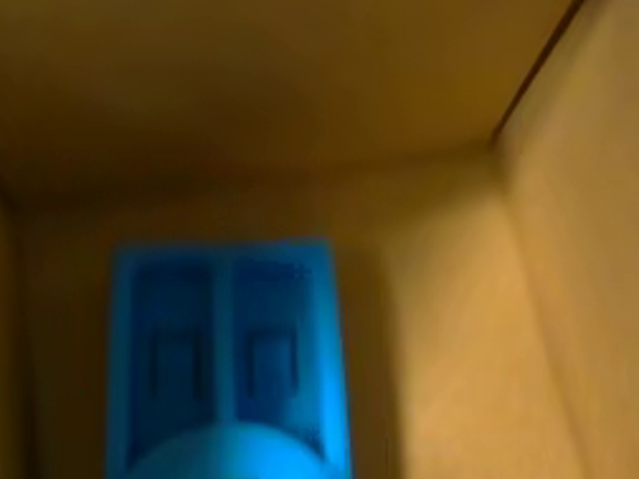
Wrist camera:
(1) Work out how far point 67,264 is from the camera's viewpoint. In cm, please. Number only.
Solution: 20.8
(2) Could you estimate how far point 338,95 is from the camera (cm)? Number only.
Solution: 18.8
(3) Is the camera more than 40 cm away from point 84,467?
Solution: no
(4) Give me the depth of point 432,214. In cm, please. Number only.
Solution: 22.3
(5) In this picture, how far from the camera is point 84,221 (cm)? Number only.
Solution: 21.2
(6) What's the z-distance of point 561,454 from the camera (cm)? Number only.
Solution: 20.5
(7) How much distance separates the camera from point 396,419 (cm)? Number only.
Solution: 20.3
